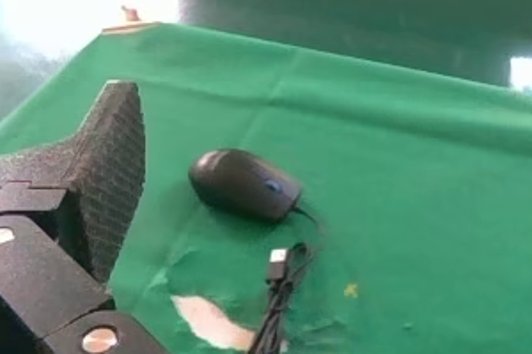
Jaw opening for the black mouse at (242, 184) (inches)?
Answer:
about 2.1 inches
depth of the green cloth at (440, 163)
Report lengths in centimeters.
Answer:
about 72.9 centimeters
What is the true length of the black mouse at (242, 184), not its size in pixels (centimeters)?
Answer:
about 9.7 centimeters
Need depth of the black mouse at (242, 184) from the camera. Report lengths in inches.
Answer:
about 25.7 inches
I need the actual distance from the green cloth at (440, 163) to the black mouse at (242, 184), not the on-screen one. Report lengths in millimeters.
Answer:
about 193 millimeters
